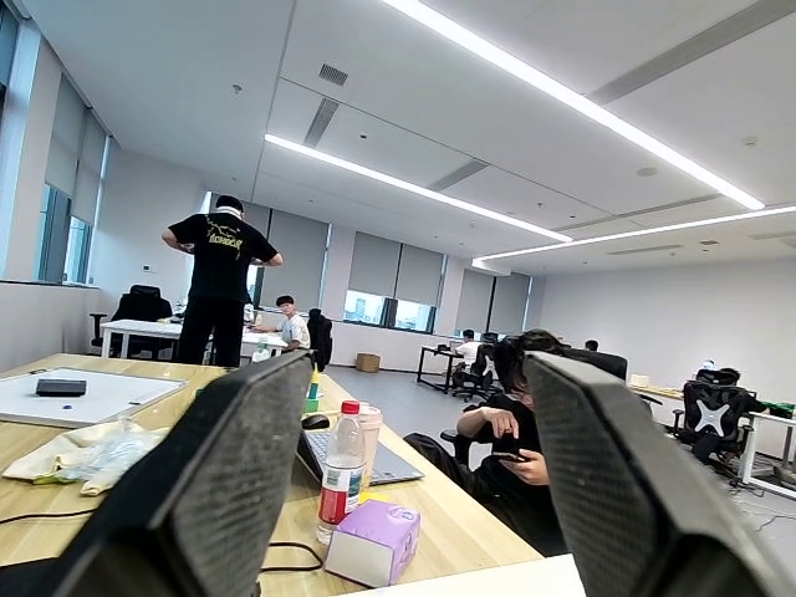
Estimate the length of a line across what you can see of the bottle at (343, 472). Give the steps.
Real span ≈ 5.2 cm
Opposite edges: (325, 470), (361, 475)
Apparent span = √((361 - 325)² + (475 - 470)²) = 36 px
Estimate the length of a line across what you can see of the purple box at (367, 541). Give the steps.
Real span ≈ 11.2 cm
Opposite edges: (334, 532), (413, 554)
Apparent span = √((413 - 334)² + (554 - 532)²) = 82 px
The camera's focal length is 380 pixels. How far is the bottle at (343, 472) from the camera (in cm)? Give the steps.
Depth = focal length · real span / apparent span = 380 · 5.2 / 36 = 54.9 cm
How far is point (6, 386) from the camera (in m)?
0.817
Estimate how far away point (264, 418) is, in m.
0.072
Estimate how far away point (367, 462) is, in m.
0.628
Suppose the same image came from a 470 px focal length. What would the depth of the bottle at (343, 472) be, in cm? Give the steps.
Depth = focal length · real span / apparent span = 470 · 5.2 / 36 = 67.9 cm
